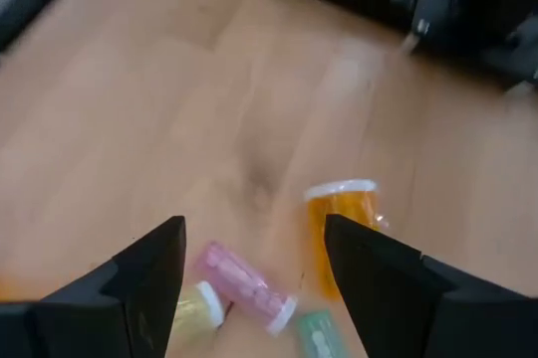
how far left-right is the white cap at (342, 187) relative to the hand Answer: Right: 7.2cm.
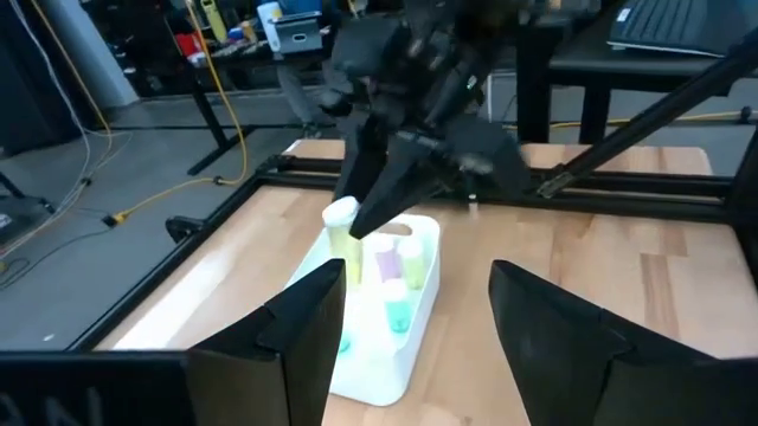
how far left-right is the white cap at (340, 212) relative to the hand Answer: Left: 4.1cm.
